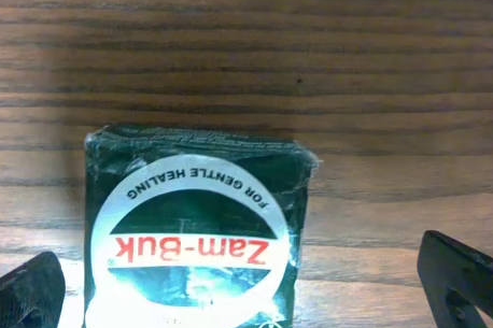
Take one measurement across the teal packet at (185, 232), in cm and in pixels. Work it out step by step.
Physical size ≈ 6.0 cm
Edges: (85, 231), (300, 235)
Size in pixels = √((300 - 85)² + (235 - 231)²) = 215 px
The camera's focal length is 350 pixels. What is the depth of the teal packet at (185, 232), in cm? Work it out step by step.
Distance from the camera = focal length × physical size / size in pixels = 350 × 6.0 / 215 = 9.8 cm
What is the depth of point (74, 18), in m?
0.108
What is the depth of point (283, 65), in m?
0.116
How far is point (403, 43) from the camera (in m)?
0.118
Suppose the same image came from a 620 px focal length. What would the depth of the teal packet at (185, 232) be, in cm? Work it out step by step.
Distance from the camera = focal length × physical size / size in pixels = 620 × 6.0 / 215 = 17.3 cm
